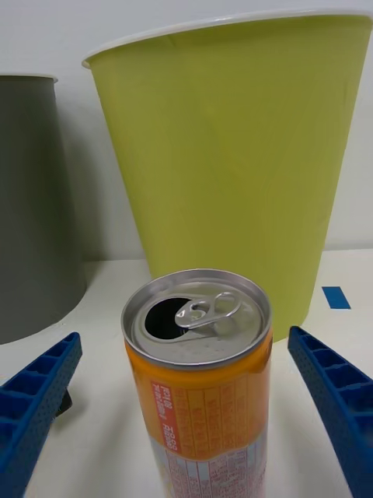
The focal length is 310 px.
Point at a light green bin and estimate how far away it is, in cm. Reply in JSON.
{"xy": [233, 156], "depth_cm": 17.9}
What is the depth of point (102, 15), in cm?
31.0
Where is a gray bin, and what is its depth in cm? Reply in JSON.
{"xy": [31, 203], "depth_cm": 27.5}
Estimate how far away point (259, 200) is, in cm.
19.5
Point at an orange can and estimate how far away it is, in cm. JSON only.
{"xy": [199, 373], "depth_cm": 8.5}
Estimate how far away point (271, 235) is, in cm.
21.0
